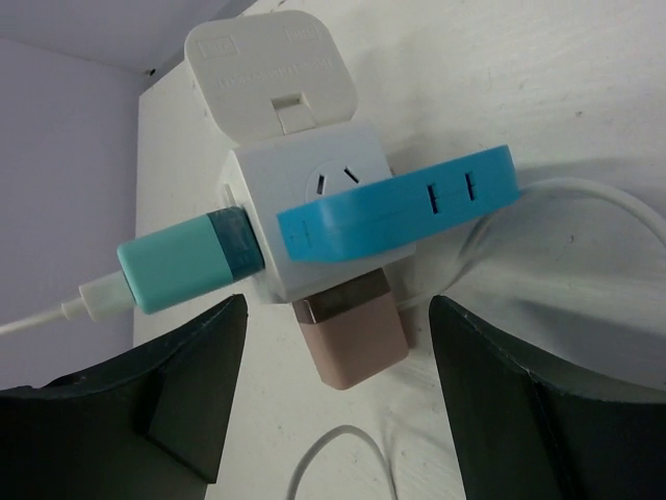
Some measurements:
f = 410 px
Q1. In a 1x2 grid whose cells are indexed by decreasing x, which cell contains the teal plug, column 1 or column 0?
A) column 0
B) column 1
A1. B) column 1

Q2. Because of the teal plug, which side of the frame is the safe lane, right or left?
A) left
B) right
A2. B) right

